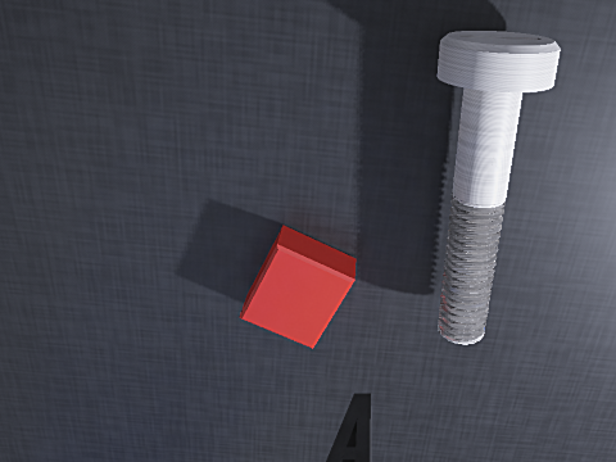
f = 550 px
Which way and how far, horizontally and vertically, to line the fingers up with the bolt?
The move is 0.3 centimetres left and 2.1 centimetres up.
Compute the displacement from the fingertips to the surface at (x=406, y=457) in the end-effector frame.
The surface at (x=406, y=457) is 2.3 centimetres left, 15.3 centimetres down and 11.6 centimetres forward.
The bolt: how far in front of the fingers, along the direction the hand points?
I'd say 9.0 centimetres.
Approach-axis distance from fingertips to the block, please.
Still 9.8 centimetres.
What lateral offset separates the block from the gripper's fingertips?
7.1 centimetres left.
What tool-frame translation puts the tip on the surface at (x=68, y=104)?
About 15.5 centimetres left, 3.3 centimetres up and 11.8 centimetres forward.
